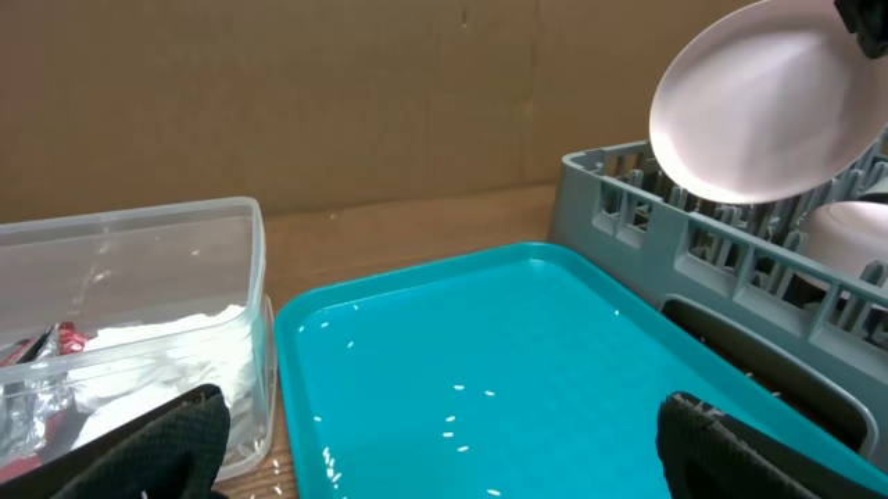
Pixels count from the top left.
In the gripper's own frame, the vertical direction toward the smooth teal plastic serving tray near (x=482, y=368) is down.
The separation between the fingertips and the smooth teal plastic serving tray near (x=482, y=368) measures 10 in.
